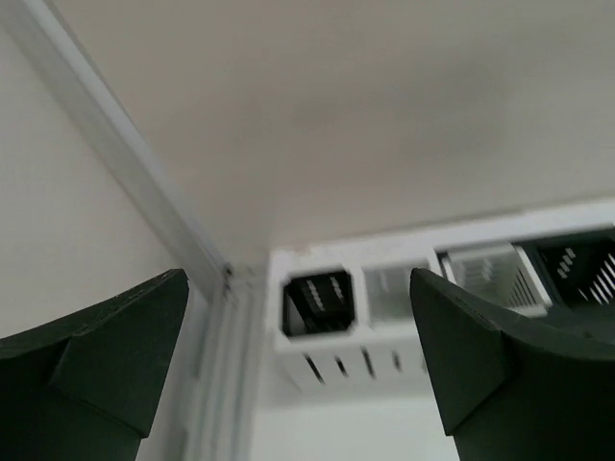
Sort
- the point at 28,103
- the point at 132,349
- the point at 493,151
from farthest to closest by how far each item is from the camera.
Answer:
the point at 493,151 > the point at 28,103 > the point at 132,349

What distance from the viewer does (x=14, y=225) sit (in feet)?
1.191

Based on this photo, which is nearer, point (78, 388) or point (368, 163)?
point (78, 388)

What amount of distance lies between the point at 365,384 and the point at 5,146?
1.534ft

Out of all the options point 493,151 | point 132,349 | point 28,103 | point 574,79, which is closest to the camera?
point 132,349

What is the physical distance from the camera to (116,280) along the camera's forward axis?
0.506 m

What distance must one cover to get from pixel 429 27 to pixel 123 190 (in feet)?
1.527

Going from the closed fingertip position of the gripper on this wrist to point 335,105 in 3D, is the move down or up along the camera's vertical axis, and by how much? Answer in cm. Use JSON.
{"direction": "up", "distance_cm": 17.8}

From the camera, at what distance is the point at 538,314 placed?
350 mm

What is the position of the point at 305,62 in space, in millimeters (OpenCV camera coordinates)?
(-6, -196, 423)

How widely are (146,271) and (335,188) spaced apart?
32.1cm

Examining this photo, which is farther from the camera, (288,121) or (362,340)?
(288,121)

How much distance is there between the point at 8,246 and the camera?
0.352m

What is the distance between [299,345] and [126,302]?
0.997ft

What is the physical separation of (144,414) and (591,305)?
39.0cm

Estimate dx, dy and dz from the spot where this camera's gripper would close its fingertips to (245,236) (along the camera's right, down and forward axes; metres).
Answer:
(-0.105, -0.015, 0.493)

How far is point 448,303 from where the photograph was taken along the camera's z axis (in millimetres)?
109

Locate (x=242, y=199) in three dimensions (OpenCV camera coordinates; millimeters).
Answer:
(-104, -56, 579)

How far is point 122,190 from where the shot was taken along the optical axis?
1.842ft

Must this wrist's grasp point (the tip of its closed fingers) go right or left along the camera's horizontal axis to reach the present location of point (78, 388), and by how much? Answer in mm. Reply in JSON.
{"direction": "left", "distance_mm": 45}

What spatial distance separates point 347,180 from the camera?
0.554 meters

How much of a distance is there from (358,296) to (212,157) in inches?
10.95

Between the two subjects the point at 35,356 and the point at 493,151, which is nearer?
the point at 35,356

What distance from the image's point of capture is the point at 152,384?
0.119 m

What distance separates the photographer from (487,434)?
3.38 inches

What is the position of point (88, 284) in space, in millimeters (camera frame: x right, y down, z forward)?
(-269, 59, 452)

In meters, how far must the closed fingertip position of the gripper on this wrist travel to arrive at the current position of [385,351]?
0.280
